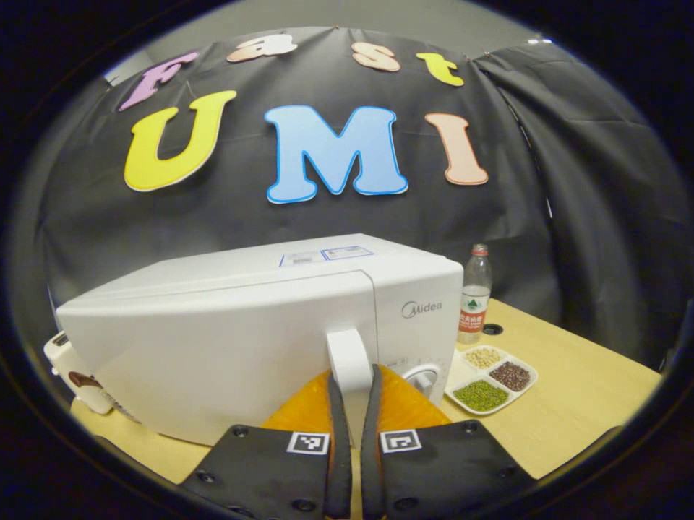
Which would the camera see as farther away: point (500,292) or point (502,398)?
point (500,292)
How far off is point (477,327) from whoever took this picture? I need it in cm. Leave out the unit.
41.4
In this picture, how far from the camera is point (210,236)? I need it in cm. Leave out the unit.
46.8
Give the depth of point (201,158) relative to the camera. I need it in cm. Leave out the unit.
42.9
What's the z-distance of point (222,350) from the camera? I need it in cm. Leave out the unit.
13.1
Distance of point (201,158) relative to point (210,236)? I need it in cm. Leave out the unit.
22.5
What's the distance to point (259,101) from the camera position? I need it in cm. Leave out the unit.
45.8
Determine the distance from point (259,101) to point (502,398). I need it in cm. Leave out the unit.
91.8
